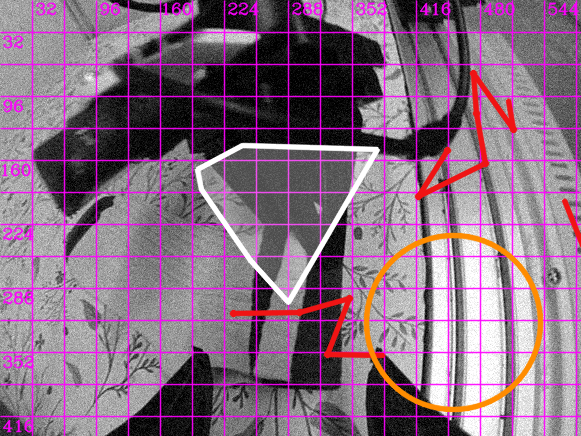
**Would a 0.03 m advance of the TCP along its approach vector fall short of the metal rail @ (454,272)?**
yes

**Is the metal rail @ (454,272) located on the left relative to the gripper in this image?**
no

